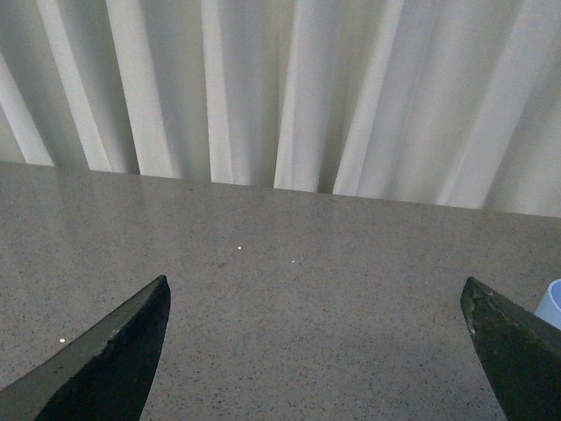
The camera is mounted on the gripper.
1. Next: depth of the spot at pixel (365, 53) minus depth of the spot at pixel (330, 374). A rough figure will do.
187 millimeters
2. The spot at pixel (356, 215) vs the spot at pixel (519, 39): is the first one nearer the camera?
no
3. I need the actual distance from the spot at pixel (519, 39) to the spot at pixel (423, 278), not the on-screen one. A rough figure will do.
362 millimeters
4. How far back from the lens is the spot at pixel (259, 82)? A rough figure will do.
609 millimeters
5. What distance is the spot at pixel (423, 278) from the camera at? A rough figure will do.
484 millimeters
6. How far is the spot at pixel (440, 24) from me, looking through this camera? A rough figure will do.
508 millimeters
7. Estimate the true distance between the spot at pixel (330, 374) and the spot at pixel (356, 215). A rough figure will do.
329 millimeters
